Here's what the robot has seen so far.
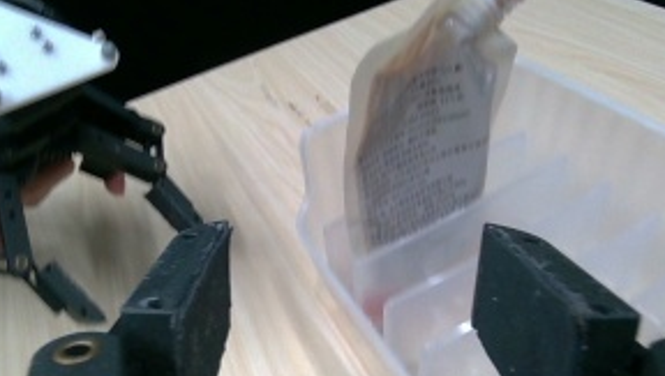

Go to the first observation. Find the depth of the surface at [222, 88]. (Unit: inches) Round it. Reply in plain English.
The camera is 19 inches from the surface at [222, 88].
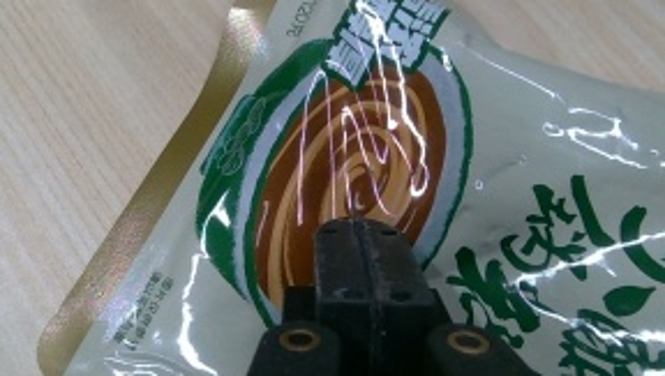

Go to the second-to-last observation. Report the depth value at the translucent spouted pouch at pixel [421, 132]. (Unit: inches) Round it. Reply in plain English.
The translucent spouted pouch at pixel [421, 132] sits about 8 inches away.
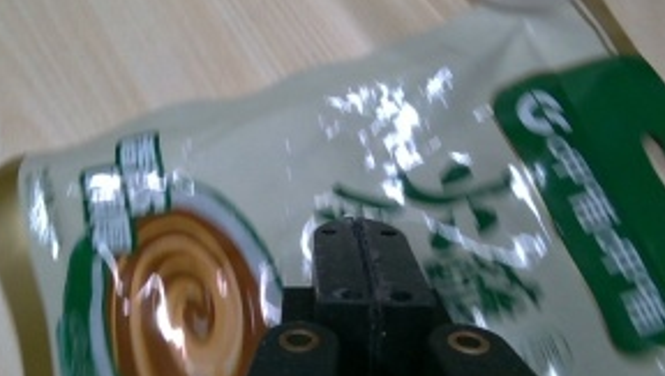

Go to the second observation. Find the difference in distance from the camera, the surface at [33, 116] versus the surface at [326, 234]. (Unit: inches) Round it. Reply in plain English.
Around 1 inch deeper.
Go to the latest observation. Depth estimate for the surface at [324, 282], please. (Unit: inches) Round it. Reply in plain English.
3 inches.
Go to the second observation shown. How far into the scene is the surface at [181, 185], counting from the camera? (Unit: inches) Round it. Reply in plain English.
Close to 5 inches.
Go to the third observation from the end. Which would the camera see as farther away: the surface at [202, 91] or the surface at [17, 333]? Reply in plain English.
The more distant is the surface at [202, 91].
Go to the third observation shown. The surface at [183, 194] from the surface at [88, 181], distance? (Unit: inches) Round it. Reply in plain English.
My estimate is 1 inch.
